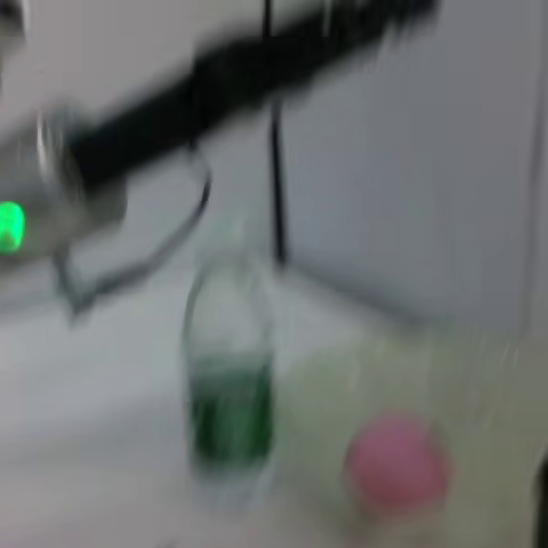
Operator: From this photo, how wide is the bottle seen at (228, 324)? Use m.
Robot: The estimated width of the bottle seen at (228, 324) is 0.05 m.
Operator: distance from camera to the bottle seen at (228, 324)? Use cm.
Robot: In this image, the depth of the bottle seen at (228, 324) is roughly 43 cm.
